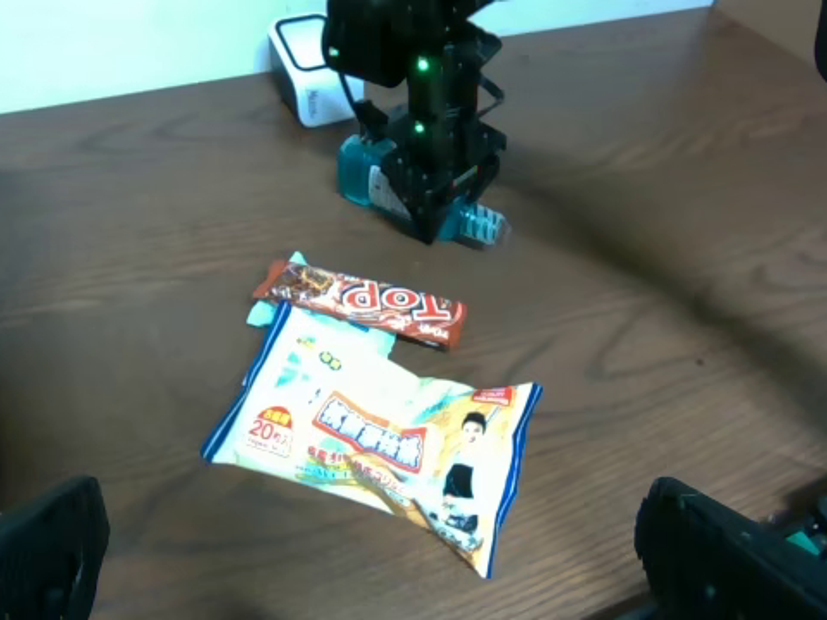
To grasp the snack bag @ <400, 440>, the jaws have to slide right.
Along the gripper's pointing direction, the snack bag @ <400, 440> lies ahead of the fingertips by 248 mm.
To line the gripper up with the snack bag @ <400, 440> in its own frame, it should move 23 mm to the right and 187 mm down.
